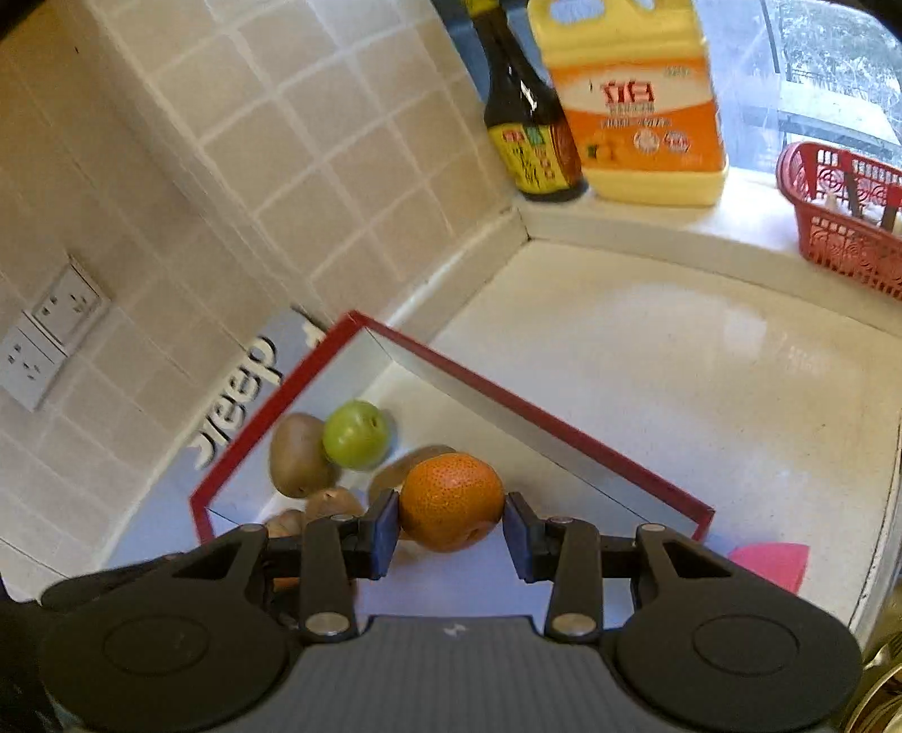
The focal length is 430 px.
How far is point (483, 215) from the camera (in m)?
0.42
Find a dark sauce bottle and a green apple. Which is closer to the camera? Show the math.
Dark sauce bottle: at (527, 126), depth ~ 33.0 cm
Green apple: at (358, 431), depth ~ 29.5 cm
Depths: 29.5 < 33.0
Closer: green apple
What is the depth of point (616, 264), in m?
0.37
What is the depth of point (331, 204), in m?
0.32
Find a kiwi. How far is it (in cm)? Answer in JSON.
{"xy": [302, 469], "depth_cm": 29.9}
